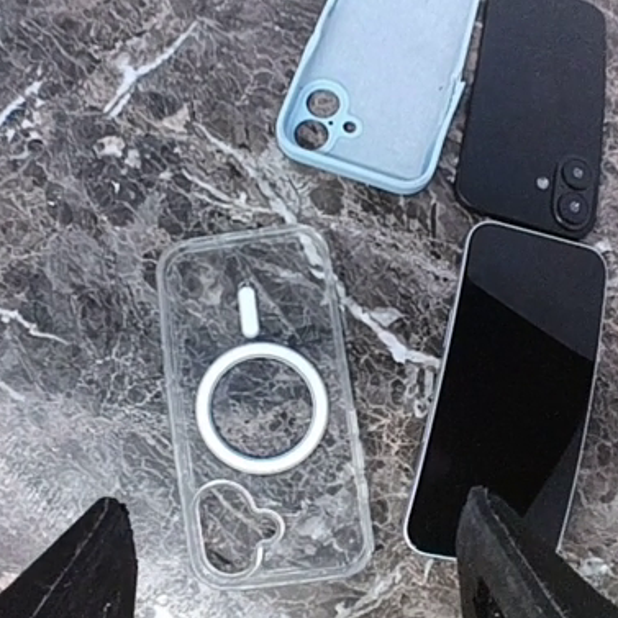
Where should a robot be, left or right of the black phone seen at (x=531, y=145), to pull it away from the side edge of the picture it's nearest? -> Left.
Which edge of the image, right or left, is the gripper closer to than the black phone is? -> Left.
